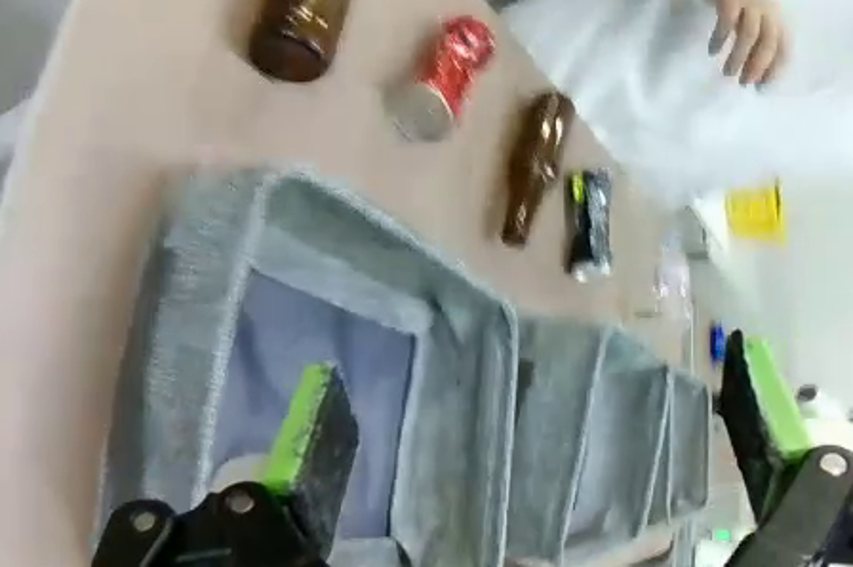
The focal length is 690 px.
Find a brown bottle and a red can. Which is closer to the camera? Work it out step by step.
Brown bottle: at (297, 33), depth ~ 38.4 cm
Red can: at (429, 103), depth ~ 51.6 cm
Compare the depths: 38.4 < 51.6
Answer: brown bottle
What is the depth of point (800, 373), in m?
3.018
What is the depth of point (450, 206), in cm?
59.8
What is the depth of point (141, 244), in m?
0.318
